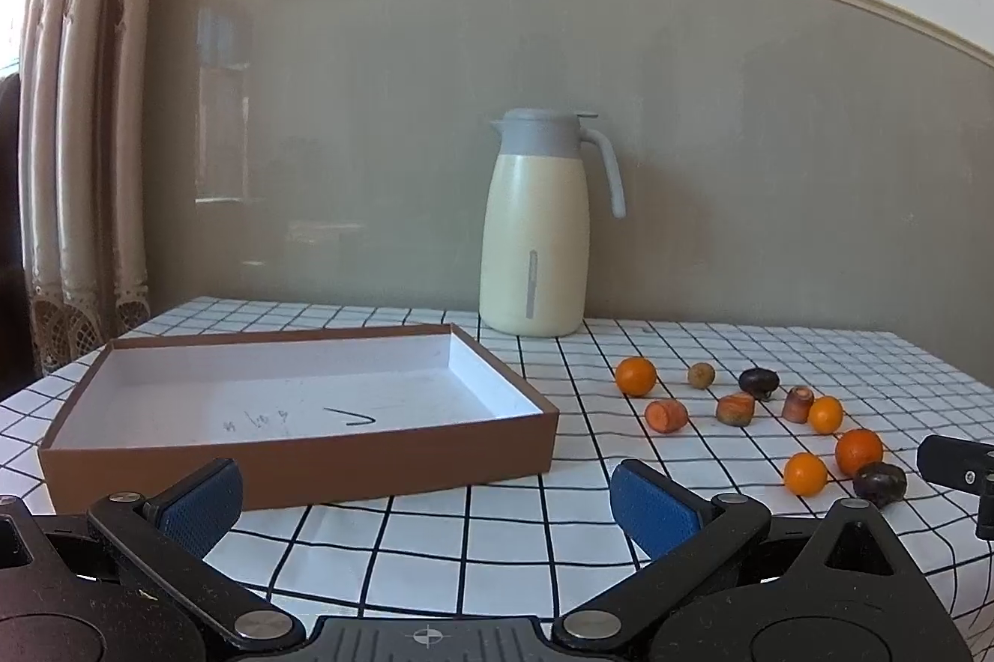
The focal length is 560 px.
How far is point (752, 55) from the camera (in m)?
0.671
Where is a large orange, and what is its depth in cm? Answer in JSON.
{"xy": [860, 448], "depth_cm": 33.1}
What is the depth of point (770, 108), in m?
0.689
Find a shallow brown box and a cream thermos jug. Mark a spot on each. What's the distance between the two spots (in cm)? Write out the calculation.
Shallow brown box: pixel (330, 414), depth: about 45.0 cm
Cream thermos jug: pixel (539, 222), depth: about 64.1 cm
Difference in the image plane: about 28.6 cm
Depth difference = 64.1 - 45.0 = 19.1 cm
Distance = sqrt(difference in the image plane^2 + depth difference^2) = sqrt(28.6^2 + 19.1^2) = 34.4 cm
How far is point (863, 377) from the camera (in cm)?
54.0
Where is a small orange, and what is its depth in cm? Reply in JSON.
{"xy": [635, 374], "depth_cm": 50.0}
